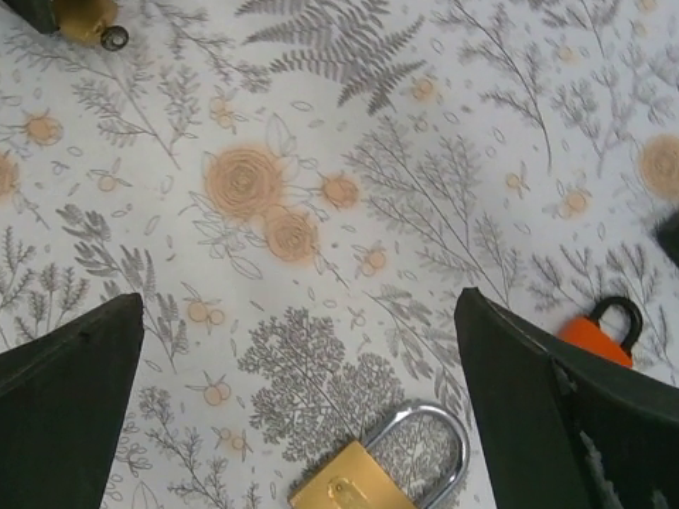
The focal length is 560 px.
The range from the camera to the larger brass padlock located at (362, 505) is 0.304 metres.
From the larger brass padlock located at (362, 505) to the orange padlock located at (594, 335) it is 0.161 metres.
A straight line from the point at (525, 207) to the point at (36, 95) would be 0.294 metres long.
